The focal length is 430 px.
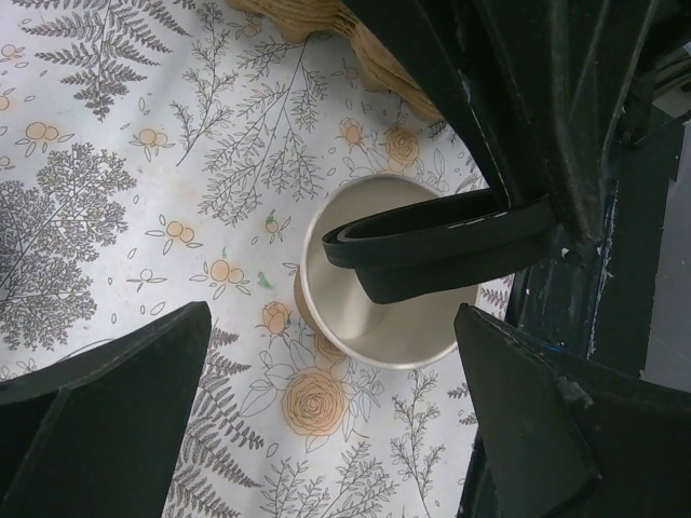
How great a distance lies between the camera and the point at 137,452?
9.7cm

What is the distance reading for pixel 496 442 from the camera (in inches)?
4.48

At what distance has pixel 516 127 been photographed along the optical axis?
119 mm

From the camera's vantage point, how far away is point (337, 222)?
7.74 inches

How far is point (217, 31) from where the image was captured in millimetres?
285

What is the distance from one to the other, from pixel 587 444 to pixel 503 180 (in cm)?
7.7

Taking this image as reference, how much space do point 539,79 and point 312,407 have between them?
21.4 cm

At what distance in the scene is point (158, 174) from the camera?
0.844 ft

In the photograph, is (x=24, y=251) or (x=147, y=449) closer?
(x=147, y=449)

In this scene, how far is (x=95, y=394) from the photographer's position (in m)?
0.080

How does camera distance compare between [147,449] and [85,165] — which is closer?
[147,449]

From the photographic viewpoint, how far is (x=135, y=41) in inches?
10.57

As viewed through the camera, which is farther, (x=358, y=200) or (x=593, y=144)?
(x=358, y=200)

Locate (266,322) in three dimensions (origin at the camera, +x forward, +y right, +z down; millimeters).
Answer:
(259, -43, 36)

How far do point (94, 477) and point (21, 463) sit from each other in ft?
0.071

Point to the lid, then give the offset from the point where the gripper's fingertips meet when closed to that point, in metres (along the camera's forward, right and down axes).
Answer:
(432,243), offset (-0.031, 0.028, -0.023)

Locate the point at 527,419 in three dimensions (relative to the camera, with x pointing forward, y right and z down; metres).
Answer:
(0.095, 0.043, 0.035)

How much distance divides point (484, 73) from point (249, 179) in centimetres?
18.4
